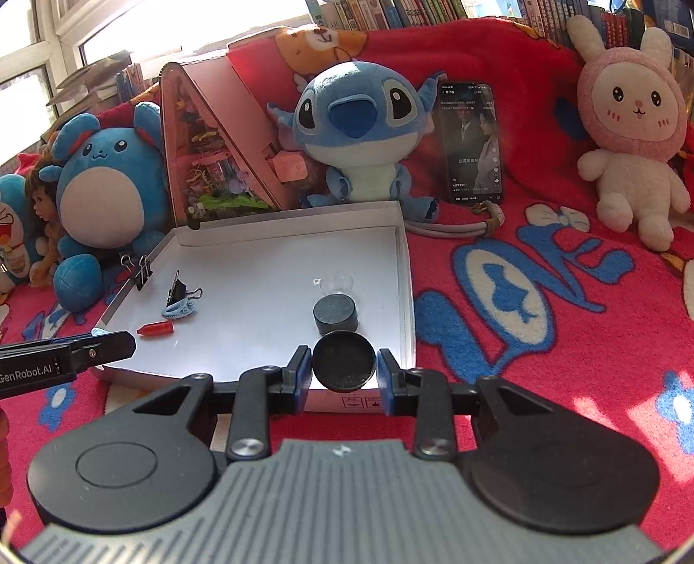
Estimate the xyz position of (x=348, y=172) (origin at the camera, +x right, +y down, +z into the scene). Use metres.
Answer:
(0.006, -0.114, 0.341)

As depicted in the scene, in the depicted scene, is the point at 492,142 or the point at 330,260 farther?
the point at 492,142

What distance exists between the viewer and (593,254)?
0.266m

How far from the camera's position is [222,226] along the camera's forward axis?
0.381 m

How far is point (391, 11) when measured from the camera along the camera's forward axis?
0.346m

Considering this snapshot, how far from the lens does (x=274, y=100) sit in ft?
1.260

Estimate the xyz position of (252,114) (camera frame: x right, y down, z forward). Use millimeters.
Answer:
(-115, -205, 361)

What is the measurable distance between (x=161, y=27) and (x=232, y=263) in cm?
65.1

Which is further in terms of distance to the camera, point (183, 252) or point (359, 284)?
point (183, 252)

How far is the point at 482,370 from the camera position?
0.207 metres

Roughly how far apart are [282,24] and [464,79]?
39.3 cm

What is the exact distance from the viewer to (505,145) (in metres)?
0.358

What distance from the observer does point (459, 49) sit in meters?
0.324

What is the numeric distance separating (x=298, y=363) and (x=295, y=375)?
0.012m

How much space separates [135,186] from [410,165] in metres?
0.362

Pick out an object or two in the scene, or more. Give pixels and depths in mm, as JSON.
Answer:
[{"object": "white box lid", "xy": [406, 278], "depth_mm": 259}, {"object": "black cap", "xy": [344, 361], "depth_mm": 146}]

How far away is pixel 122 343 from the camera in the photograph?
0.176 meters

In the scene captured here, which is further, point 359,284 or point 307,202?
point 307,202
